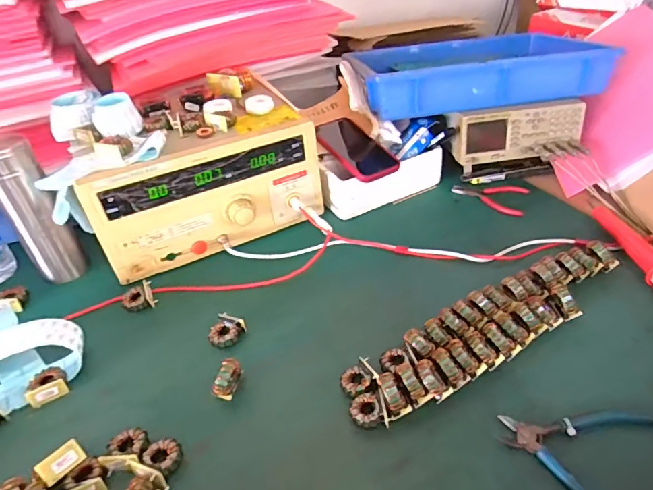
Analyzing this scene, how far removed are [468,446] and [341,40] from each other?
0.827 meters

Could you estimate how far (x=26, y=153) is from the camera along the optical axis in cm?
58.9

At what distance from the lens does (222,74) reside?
74.7cm

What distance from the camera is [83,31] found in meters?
0.715

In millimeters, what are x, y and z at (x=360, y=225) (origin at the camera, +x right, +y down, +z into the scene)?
(55, -32, 729)

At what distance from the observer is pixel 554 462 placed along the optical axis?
40.5 cm

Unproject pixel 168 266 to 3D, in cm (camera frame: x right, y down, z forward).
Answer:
(-22.5, 3.0, 67.3)

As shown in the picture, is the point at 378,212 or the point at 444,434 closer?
the point at 444,434

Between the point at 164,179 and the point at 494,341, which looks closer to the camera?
the point at 494,341

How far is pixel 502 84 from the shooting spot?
2.334 ft

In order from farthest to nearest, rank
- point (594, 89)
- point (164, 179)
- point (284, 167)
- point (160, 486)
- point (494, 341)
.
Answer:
point (594, 89)
point (284, 167)
point (164, 179)
point (494, 341)
point (160, 486)

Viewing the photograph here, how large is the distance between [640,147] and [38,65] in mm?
1186

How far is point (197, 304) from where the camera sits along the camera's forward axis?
0.612 meters

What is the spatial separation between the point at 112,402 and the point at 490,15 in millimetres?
1463

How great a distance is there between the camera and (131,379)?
0.537 metres

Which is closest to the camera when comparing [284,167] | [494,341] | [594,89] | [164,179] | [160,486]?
[160,486]

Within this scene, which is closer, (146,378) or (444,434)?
(444,434)

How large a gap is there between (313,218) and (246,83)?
0.253 m

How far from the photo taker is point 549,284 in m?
0.558

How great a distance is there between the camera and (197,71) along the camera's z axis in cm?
80.6

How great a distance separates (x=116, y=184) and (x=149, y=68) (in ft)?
0.920

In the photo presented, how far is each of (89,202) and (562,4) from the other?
3.729 ft

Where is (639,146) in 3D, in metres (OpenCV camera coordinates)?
(0.702, -0.222, 0.976)
